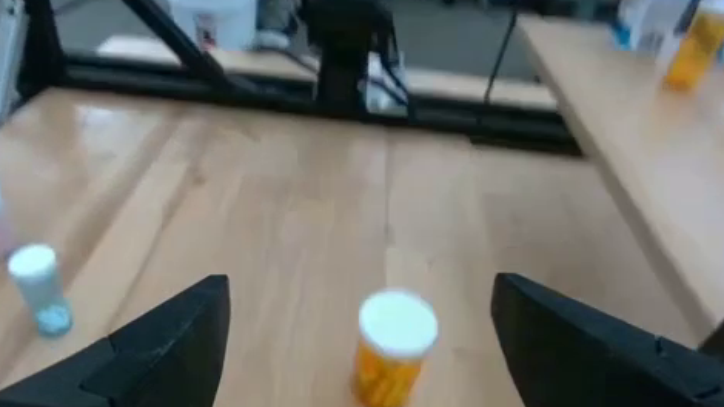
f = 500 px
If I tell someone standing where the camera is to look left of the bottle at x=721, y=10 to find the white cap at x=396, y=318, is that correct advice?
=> yes
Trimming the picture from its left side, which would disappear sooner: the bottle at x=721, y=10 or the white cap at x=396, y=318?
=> the white cap
